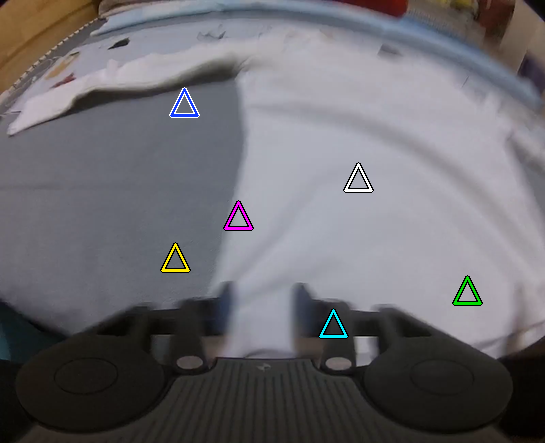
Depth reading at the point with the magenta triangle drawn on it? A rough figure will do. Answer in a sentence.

It's about 19 centimetres away.

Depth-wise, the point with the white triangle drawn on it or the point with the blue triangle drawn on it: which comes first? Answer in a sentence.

That's the point with the white triangle drawn on it.

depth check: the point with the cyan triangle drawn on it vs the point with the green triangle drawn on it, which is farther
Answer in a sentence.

The farther one is the point with the green triangle drawn on it.

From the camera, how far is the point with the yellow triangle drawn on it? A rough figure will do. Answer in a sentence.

That's 17 centimetres.

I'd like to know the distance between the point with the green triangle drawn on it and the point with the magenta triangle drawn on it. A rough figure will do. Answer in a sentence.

It comes to 21 centimetres.

